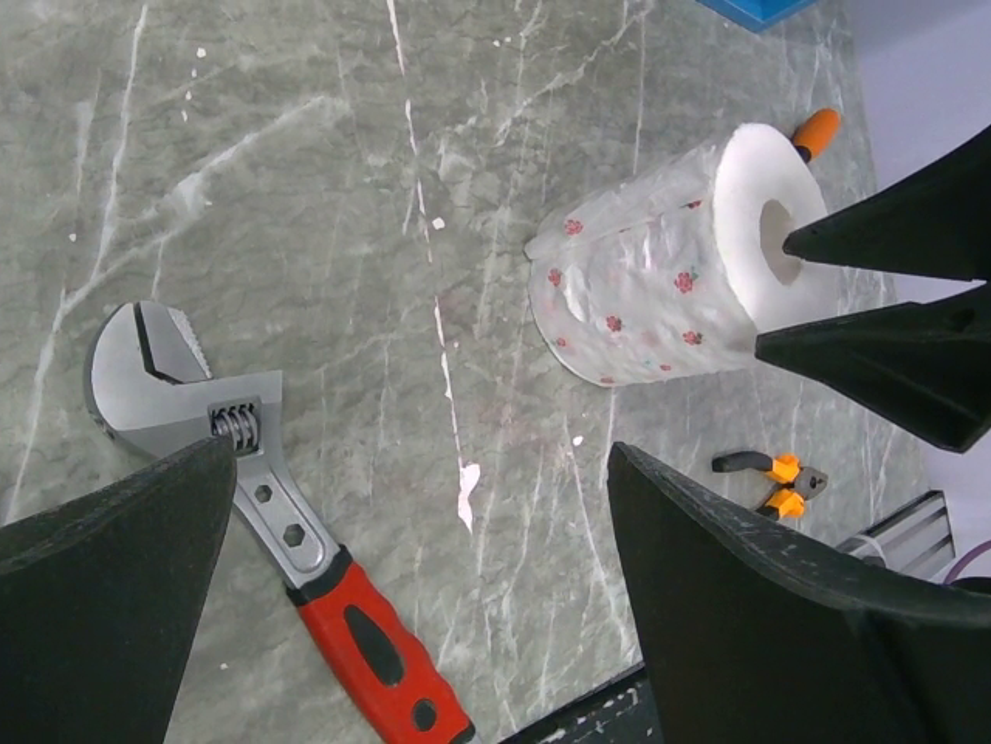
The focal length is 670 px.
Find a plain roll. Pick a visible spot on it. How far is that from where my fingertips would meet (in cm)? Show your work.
Where the fingertips would meet: pixel (418, 455), depth ≈ 14.9 cm
Plain roll: pixel (663, 275), depth ≈ 29.6 cm
Forward = object depth - fingertip depth = 29.6 - 14.9 = 14.7 cm
Right of the fingertips ≈ 10.3 cm
Down from the fingertips ≈ -6.2 cm
Straight-line distance = sqrt(forward^2 + right^2 + down^2) = sqrt(14.7^2 + 10.3^2 + (-6.2)^2) = 19.0 cm
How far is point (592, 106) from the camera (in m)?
0.419
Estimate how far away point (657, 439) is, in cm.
42.1
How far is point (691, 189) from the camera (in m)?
0.282
